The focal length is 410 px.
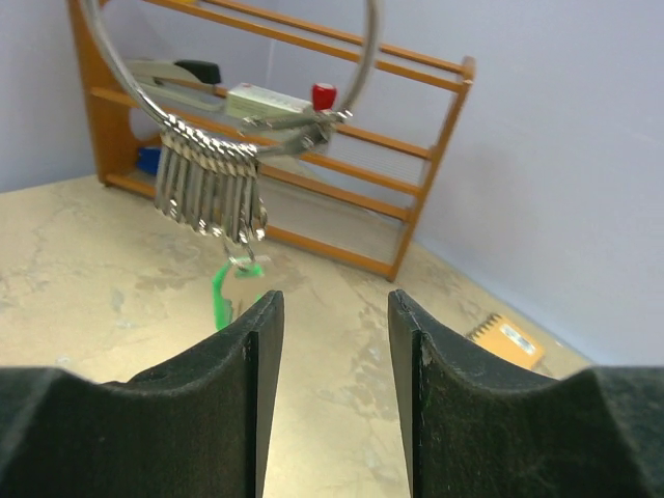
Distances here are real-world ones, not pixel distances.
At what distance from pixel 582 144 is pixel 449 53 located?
0.232 meters

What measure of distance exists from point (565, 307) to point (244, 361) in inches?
24.98

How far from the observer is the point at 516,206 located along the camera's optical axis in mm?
610

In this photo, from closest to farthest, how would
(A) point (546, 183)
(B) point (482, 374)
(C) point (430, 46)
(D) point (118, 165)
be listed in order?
(B) point (482, 374) → (A) point (546, 183) → (C) point (430, 46) → (D) point (118, 165)

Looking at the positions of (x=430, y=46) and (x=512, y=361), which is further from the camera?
(x=430, y=46)

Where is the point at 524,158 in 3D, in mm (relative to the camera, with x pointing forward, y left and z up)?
(579, -265, 138)

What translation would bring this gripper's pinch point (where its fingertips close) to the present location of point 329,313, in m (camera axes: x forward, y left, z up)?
(0.393, 0.012, -0.063)

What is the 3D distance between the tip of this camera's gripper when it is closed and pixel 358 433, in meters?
0.321

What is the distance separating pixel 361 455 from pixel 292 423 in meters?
0.077

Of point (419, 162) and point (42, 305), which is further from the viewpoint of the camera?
point (419, 162)

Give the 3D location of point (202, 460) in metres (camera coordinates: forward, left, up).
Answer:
(0.064, 0.022, -0.033)

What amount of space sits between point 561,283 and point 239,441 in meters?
0.624

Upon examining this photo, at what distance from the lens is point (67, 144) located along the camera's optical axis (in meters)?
0.658

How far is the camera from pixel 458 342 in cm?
9.4

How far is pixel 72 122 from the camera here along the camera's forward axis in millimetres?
644

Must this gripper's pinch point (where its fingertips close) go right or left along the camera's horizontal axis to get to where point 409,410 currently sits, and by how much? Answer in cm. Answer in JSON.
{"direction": "right", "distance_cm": 2.0}

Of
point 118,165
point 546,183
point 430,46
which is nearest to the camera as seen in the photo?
point 546,183

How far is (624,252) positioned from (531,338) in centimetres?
16.5

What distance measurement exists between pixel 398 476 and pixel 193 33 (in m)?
0.746

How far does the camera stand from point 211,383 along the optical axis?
67 mm

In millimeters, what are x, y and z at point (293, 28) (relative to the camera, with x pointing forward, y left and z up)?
(520, 59, 291)

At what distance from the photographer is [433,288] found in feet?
2.057

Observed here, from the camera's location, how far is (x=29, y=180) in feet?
2.113

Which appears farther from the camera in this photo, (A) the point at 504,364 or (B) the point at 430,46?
(B) the point at 430,46

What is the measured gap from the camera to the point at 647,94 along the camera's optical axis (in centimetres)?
46.2

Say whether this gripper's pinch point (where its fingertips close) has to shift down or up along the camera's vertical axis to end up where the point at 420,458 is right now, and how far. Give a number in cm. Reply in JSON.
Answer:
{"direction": "down", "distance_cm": 3.0}

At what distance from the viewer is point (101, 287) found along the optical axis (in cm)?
49.8
